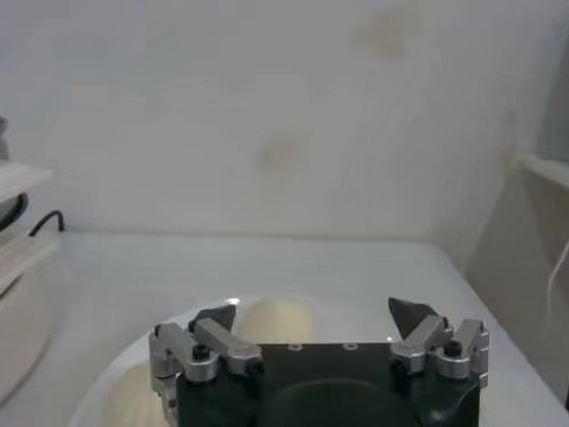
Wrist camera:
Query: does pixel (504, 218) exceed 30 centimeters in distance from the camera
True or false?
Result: true
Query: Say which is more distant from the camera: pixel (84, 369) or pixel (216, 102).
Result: pixel (216, 102)
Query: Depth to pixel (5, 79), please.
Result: about 56 centimeters
